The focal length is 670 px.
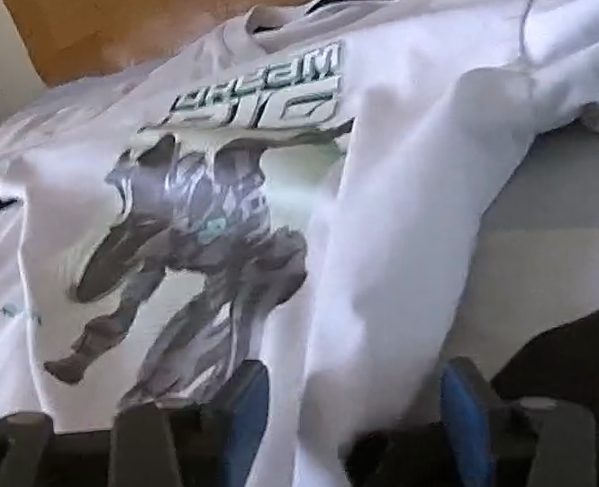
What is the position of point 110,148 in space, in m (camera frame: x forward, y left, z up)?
(0.393, 0.115, 0.056)

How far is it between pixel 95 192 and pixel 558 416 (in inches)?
12.90

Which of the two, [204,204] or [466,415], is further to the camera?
[204,204]

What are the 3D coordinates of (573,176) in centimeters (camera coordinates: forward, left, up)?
(22.4, -9.6, 2.4)

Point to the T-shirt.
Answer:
(367, 214)

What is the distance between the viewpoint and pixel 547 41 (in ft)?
0.78

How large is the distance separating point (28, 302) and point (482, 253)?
224mm

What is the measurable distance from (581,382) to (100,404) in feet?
0.54

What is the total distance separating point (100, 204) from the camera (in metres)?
0.37

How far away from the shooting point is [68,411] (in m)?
0.23

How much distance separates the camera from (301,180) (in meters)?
0.28

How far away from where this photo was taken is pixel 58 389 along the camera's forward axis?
0.25 metres

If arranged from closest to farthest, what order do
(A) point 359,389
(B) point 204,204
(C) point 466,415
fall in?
(C) point 466,415 < (A) point 359,389 < (B) point 204,204

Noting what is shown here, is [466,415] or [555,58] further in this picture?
[555,58]

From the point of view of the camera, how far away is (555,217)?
0.696 ft

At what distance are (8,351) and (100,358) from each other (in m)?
0.07

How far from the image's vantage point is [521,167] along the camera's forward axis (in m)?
0.24

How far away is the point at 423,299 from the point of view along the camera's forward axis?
171mm
